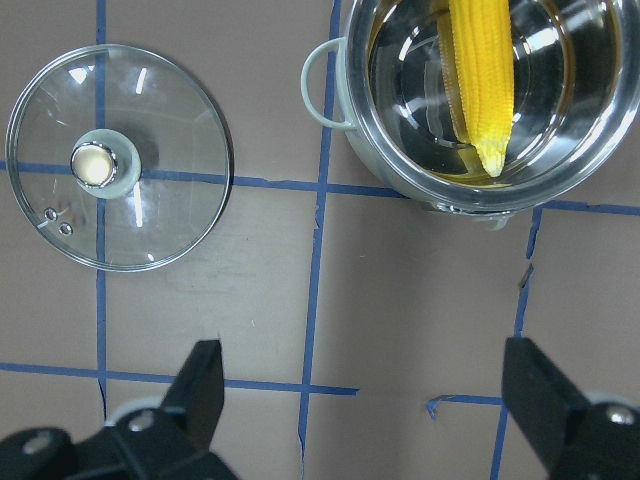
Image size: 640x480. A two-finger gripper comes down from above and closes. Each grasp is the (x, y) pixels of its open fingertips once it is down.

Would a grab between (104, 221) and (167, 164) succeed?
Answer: No

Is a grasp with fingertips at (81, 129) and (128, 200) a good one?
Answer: Yes

